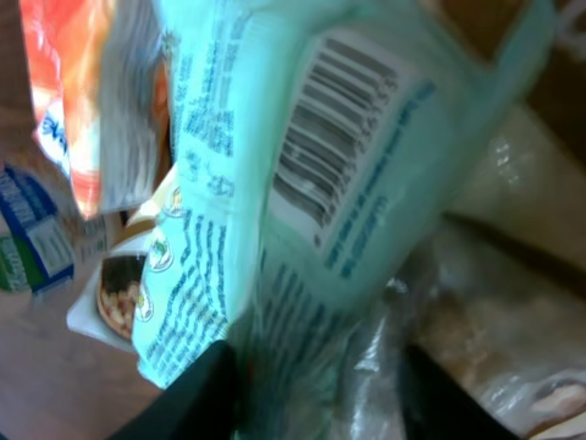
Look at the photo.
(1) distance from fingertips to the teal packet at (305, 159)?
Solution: I'd put it at 2.0 inches.
